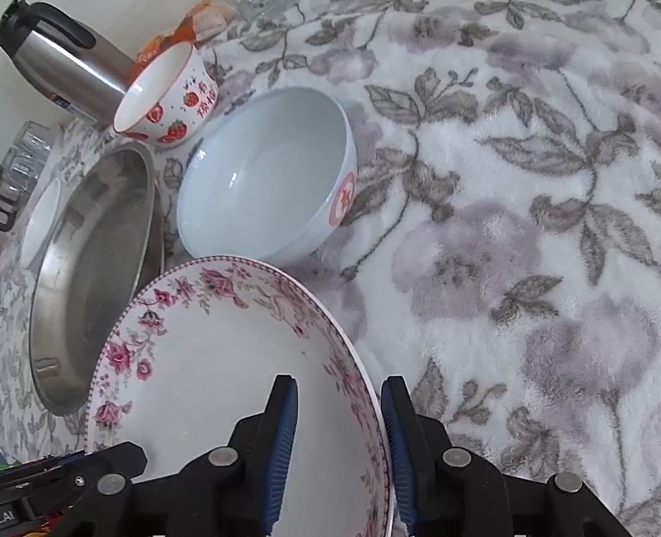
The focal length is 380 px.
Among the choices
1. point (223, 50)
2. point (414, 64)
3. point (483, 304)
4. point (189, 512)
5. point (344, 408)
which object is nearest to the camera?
point (189, 512)

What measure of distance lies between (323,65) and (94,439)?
314mm

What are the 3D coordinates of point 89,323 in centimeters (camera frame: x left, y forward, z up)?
(21.6, 28.3, -4.7)

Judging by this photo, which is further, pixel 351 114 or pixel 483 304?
pixel 351 114

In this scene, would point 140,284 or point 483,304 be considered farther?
point 140,284

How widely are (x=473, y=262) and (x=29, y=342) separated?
0.39 meters

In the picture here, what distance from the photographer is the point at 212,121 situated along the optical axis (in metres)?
0.33

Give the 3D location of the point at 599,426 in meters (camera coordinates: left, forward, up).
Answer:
(-0.119, 0.123, -0.068)

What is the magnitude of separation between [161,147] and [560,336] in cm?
37.3

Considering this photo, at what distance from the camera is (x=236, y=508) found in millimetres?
65

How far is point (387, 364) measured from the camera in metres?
0.18

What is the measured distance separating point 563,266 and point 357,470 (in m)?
0.13

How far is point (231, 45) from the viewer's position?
1.168ft

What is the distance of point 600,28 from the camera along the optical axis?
0.573 ft

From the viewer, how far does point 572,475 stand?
0.06m

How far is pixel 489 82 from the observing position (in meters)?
0.20

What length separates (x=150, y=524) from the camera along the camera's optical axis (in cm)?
6.1

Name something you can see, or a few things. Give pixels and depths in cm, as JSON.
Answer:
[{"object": "strawberry bowl", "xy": [163, 102], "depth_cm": 28.1}, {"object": "pale bowl", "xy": [267, 182], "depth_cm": 23.4}, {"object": "desk", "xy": [572, 237], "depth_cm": 15.5}, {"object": "steel flask", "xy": [59, 60], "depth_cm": 37.1}]
